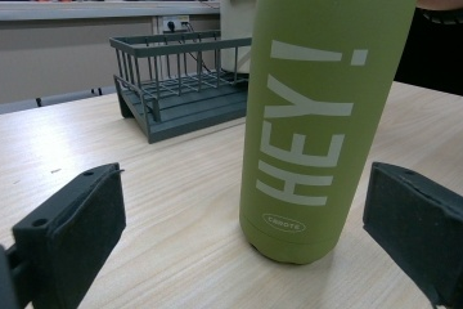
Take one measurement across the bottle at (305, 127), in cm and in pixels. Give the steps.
True span ≈ 6.2 cm
Edge pixels: (246, 123), (373, 133)
Span in the image = sqrt((373 - 246)^2 + (133 - 123)^2) = 127 px
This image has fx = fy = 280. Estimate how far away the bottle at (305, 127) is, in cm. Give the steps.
Distance from the camera = focal length * true span / span in the image = 280 * 6.2 / 127 = 13.7 cm
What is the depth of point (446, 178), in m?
0.267
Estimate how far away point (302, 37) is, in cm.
11.0
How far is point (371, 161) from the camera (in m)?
0.292
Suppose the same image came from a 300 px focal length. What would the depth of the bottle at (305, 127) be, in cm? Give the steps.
Distance from the camera = focal length * true span / span in the image = 300 * 6.2 / 127 = 14.6 cm
